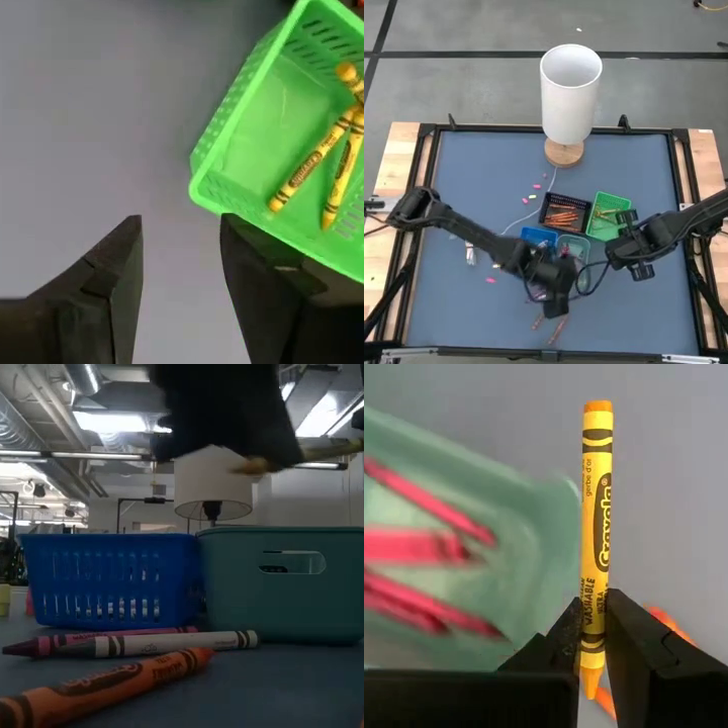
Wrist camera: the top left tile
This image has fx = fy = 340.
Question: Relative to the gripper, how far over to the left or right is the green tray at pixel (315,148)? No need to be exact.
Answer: Roughly 10 cm to the right for the green tray at pixel (315,148).

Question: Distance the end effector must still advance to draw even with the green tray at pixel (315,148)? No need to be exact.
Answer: 12 cm from the fingertips.

